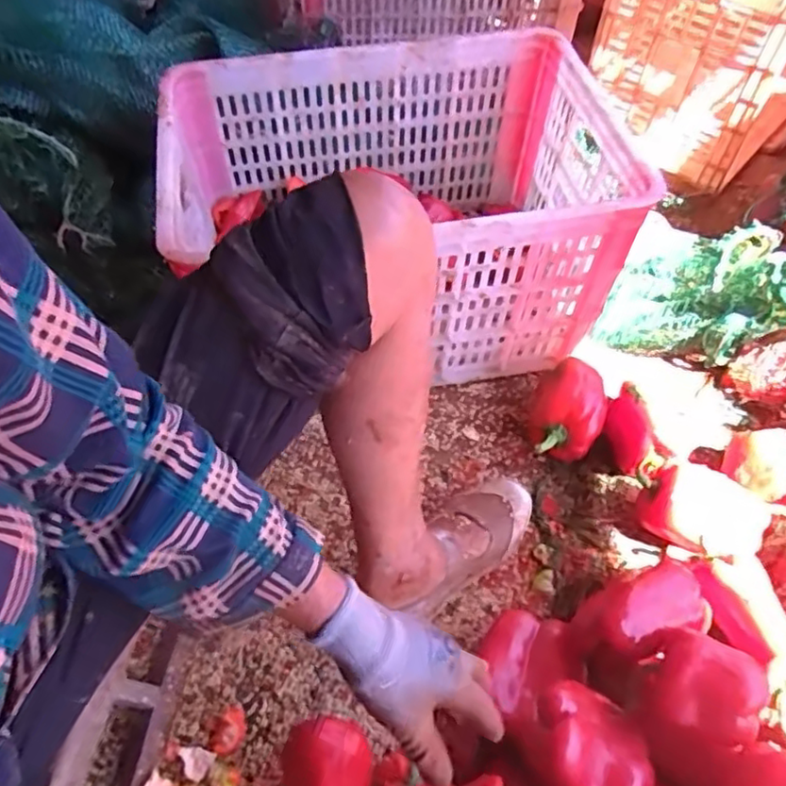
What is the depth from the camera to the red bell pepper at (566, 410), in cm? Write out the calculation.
Edges: (567, 357), (566, 462)
Real size across the line of sight ≈ 13.1 cm
Apparent size = √((567 − 566)² + (462 − 357)²) = 105 px
Focal length ≈ 630 px
Distance from the camera = focal length × real size / apparent size = 630 × 13.1 / 105 = 78.6 cm
